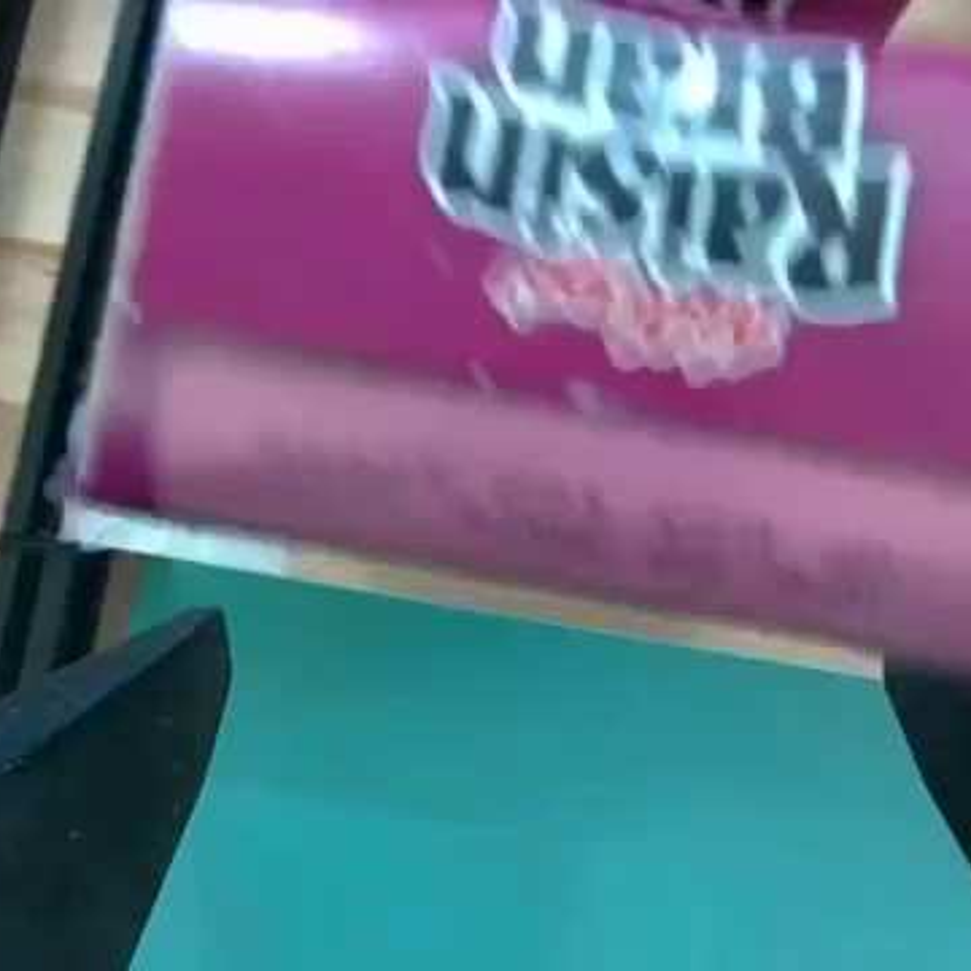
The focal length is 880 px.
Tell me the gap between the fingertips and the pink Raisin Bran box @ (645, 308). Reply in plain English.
roughly 6.4 cm
